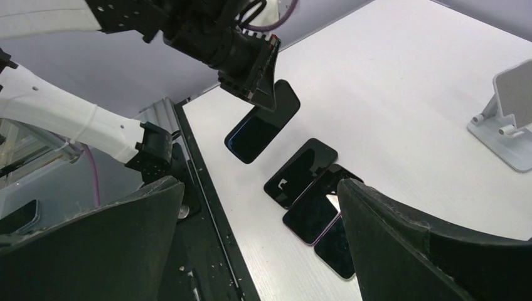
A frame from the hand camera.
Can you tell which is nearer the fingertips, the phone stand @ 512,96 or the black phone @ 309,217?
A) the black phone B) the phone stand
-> A
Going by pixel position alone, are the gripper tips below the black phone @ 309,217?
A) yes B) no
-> B
